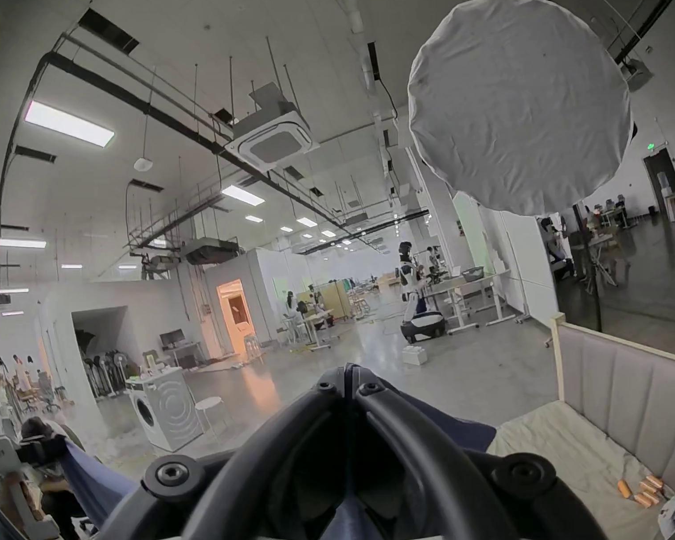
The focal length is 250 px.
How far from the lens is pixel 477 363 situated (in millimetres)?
2298

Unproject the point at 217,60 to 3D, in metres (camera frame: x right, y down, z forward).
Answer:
(-2.055, -3.448, 2.897)

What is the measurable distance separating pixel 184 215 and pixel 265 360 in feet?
12.860

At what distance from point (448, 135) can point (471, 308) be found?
441.8 cm

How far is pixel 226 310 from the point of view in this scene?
24.078ft

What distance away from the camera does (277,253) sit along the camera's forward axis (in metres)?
7.758

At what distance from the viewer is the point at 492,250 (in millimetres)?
3158

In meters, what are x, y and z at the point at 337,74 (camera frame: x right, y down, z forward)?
(-0.044, -3.871, 4.008)

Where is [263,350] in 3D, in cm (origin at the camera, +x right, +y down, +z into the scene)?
(-214.4, 232.6, 684.7)

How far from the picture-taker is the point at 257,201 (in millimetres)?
5027

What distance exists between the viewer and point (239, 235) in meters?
7.658

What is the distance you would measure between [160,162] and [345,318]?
645.6cm

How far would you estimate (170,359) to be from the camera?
6016 millimetres

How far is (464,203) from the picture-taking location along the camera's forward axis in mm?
3706

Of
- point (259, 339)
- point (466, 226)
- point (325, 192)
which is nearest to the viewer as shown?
point (466, 226)

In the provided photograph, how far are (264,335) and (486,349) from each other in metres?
6.041

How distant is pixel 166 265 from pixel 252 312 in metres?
3.231

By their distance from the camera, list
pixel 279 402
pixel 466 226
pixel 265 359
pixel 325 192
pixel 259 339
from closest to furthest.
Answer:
1. pixel 279 402
2. pixel 466 226
3. pixel 265 359
4. pixel 259 339
5. pixel 325 192

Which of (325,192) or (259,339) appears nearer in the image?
(259,339)

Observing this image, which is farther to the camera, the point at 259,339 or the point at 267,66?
the point at 259,339

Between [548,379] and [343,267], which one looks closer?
[548,379]

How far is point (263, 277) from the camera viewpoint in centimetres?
702.7

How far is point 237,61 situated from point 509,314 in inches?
237.79
